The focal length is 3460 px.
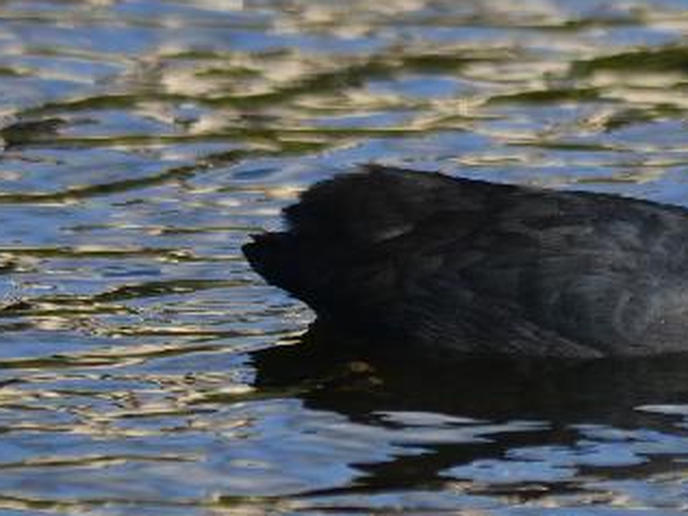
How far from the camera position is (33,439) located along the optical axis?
9652 millimetres

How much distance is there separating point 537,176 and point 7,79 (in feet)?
7.71

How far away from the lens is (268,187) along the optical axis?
12.1 meters

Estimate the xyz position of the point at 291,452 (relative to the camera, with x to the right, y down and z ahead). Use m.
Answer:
(-0.14, 0.54, 9.56)

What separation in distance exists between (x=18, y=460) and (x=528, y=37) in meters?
4.78

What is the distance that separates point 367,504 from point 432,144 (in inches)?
141

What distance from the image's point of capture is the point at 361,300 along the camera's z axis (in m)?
10.5

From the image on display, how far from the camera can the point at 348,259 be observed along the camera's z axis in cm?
1060

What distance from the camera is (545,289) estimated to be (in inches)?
411

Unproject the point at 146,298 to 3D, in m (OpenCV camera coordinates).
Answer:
(-0.63, 0.13, 11.01)

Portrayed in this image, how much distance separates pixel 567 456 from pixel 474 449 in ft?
0.88

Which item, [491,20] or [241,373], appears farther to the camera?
[491,20]

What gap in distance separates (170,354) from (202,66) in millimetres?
3174

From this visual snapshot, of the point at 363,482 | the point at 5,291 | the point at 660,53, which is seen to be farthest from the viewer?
the point at 660,53

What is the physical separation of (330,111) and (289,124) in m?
0.21

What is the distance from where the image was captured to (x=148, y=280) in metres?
11.2

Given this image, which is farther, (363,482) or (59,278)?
(59,278)

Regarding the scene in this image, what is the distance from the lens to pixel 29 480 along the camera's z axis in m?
9.29

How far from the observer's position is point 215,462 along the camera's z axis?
9.45 m

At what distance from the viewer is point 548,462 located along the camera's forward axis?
9452 millimetres

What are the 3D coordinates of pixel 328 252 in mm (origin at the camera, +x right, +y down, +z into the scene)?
(-46, -17, 10615)

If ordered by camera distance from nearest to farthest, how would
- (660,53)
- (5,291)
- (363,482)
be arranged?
(363,482), (5,291), (660,53)

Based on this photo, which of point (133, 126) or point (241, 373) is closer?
point (241, 373)
